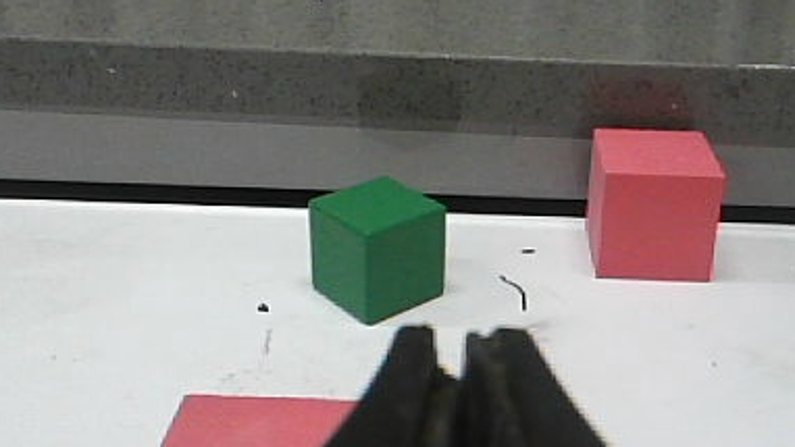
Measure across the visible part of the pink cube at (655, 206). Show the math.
True size ≈ 7.8 cm
Edge pixels: (652, 277), (659, 131)
Apparent size = √((659 - 652)² + (277 - 131)²) = 146 px
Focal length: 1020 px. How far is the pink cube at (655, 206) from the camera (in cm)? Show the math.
Depth = focal length × true size / apparent size = 1020 × 7.8 / 146 = 54.5 cm
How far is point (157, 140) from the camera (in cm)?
58.0
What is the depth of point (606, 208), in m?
0.508
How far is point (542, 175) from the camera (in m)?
0.584
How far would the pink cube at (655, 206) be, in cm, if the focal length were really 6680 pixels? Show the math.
Depth = focal length × true size / apparent size = 6680 × 7.8 / 146 = 356.9 cm
